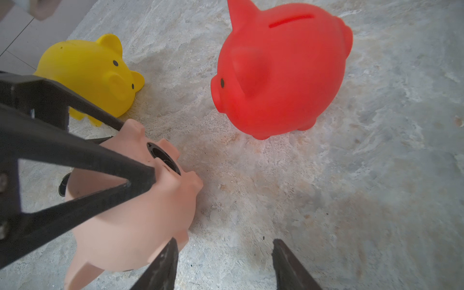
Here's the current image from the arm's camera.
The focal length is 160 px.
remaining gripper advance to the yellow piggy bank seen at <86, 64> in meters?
0.175
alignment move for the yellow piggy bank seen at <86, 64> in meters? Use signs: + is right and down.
(-0.183, -0.090)
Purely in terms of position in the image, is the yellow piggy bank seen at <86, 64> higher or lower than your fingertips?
higher
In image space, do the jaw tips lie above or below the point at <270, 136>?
below
